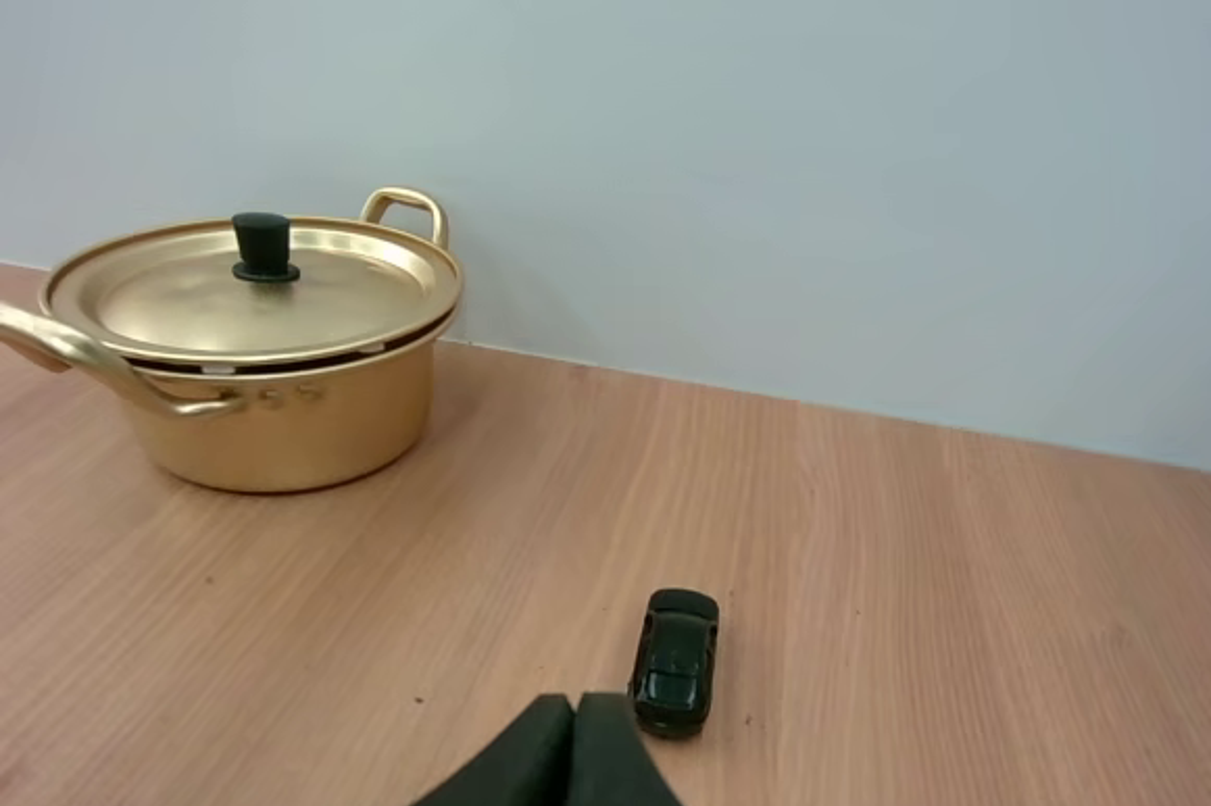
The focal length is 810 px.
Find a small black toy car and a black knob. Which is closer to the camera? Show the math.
Small black toy car: pixel (678, 640), depth ≈ 27.7 cm
Black knob: pixel (261, 230), depth ≈ 34.0 cm
Comparison: 27.7 < 34.0
Closer: small black toy car
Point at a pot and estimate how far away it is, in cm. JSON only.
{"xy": [261, 342], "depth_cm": 30.9}
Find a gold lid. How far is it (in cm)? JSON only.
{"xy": [169, 296], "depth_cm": 33.5}
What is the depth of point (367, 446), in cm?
36.0
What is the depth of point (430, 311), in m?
0.35
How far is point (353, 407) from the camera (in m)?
0.34
